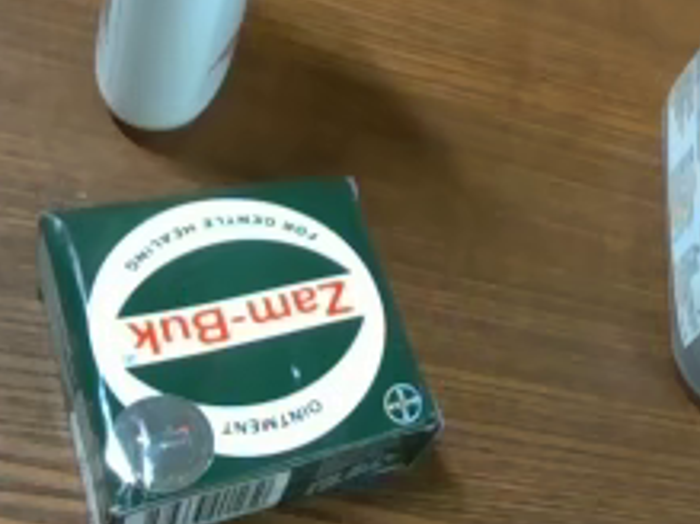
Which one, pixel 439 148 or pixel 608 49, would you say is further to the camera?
pixel 608 49

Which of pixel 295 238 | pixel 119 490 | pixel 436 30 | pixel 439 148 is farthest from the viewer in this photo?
pixel 436 30

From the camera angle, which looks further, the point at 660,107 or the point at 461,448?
the point at 660,107

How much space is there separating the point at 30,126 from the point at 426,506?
0.12 meters

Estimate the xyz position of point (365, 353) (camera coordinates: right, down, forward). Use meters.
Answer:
(0.004, 0.017, 0.202)

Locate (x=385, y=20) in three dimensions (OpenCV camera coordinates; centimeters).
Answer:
(1.1, -6.9, 29.7)

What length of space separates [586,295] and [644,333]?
1.8cm

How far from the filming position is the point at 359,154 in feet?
0.88

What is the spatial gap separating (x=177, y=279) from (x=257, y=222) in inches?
0.81

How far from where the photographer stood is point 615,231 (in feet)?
0.90

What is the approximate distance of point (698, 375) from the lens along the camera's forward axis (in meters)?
0.25

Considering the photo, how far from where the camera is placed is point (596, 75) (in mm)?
309

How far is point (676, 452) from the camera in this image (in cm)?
24.3

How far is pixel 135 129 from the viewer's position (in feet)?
0.83

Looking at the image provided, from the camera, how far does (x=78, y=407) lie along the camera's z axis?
0.19m

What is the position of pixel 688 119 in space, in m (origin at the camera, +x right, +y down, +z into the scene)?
(0.091, -0.038, 0.269)

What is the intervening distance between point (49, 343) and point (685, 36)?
0.732ft

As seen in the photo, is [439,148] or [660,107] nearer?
[439,148]

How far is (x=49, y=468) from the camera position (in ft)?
0.68

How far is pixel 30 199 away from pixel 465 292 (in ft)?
0.33

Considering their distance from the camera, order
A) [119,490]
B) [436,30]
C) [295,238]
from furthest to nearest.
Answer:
[436,30]
[295,238]
[119,490]

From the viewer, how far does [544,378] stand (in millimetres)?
245
